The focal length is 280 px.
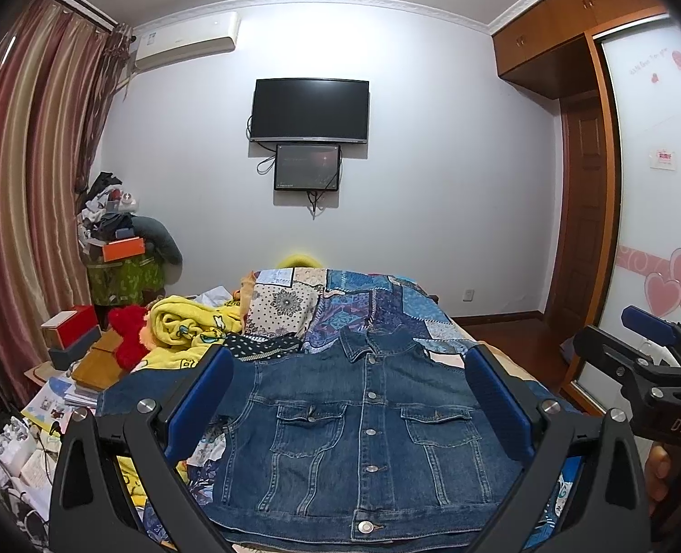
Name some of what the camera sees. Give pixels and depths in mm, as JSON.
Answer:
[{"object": "yellow blanket", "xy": [189, 330], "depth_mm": 645}, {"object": "blue denim jacket", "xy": [361, 434], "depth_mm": 401}, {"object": "red plush toy", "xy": [126, 333], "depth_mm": 601}, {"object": "patchwork bedspread", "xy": [380, 306], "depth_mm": 914}, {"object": "TV", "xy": [310, 110], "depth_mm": 1489}]

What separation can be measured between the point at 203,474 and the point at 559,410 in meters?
0.473

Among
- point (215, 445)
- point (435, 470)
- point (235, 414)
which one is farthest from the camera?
point (235, 414)

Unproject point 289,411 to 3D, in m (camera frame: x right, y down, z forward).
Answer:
(-0.097, 0.254, 0.474)

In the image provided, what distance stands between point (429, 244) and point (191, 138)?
1.814 metres

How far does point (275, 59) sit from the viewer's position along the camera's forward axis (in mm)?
1415

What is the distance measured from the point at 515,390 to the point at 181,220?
2.013 meters

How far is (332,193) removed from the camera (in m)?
1.721

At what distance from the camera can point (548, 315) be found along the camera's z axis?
1.959 meters

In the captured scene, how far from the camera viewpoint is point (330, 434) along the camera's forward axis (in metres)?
0.414

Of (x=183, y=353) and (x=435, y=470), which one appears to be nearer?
(x=435, y=470)

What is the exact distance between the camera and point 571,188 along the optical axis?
5.328 feet

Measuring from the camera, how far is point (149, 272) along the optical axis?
1509 mm

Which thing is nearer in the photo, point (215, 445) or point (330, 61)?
point (215, 445)

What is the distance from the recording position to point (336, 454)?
0.350 meters

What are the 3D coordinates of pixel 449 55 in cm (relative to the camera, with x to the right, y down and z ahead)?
(80.4, -165.1, 147.2)

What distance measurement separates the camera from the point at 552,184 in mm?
1807

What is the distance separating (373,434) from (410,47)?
2.210 metres
